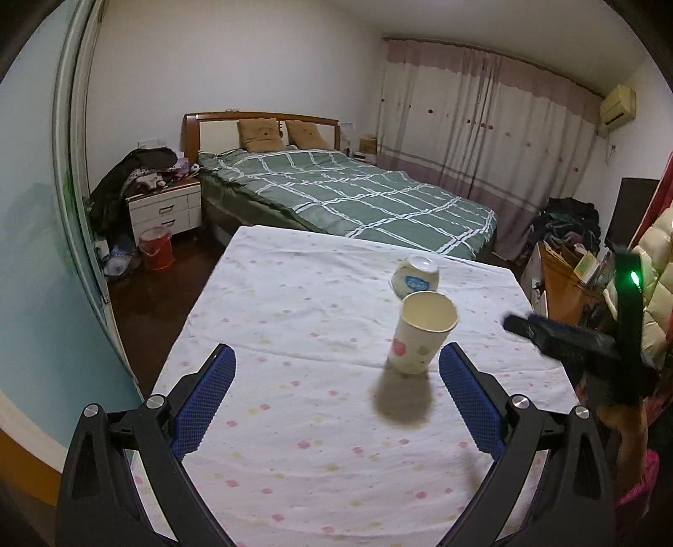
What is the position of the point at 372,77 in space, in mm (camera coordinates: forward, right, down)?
(2867, 564, -2875)

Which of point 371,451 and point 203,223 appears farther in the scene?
point 203,223

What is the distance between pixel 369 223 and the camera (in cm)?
118.8

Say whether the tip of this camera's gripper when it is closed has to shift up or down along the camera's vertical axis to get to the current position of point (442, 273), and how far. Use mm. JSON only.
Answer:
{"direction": "up", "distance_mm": 43}

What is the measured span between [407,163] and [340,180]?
1768 mm

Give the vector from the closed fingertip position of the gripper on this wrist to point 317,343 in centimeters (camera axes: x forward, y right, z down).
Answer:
(18.9, -2.0, 4.8)

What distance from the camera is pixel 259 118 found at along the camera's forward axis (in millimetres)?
2057

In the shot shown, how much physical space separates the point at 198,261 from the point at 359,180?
1.38 m

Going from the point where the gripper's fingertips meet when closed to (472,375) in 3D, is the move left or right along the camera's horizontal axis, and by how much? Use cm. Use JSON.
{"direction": "right", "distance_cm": 5.3}

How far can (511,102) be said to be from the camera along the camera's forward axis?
1956mm

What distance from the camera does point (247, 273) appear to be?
1.363 feet

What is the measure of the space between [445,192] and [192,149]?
231.0 cm

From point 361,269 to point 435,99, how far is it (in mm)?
3322

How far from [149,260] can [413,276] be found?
5.706 ft

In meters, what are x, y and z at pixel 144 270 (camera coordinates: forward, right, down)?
(1.502, -1.366, -0.049)

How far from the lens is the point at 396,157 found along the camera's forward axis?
125.58 inches

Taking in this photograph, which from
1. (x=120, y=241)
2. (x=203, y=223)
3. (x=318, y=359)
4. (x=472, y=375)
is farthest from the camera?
(x=203, y=223)

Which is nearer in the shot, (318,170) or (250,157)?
(250,157)

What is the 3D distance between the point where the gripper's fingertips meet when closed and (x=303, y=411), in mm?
151

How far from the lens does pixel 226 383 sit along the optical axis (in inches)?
3.88

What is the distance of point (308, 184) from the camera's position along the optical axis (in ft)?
5.33

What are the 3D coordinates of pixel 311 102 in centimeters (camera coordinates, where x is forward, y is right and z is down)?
(249.1, -25.0, -201.5)

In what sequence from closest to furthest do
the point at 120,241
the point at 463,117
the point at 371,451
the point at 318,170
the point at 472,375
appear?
1. the point at 472,375
2. the point at 371,451
3. the point at 120,241
4. the point at 318,170
5. the point at 463,117

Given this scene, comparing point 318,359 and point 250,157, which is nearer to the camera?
point 318,359

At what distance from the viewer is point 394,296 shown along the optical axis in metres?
0.43

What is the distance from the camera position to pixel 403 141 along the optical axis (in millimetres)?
3051

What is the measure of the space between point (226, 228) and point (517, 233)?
3.05 metres
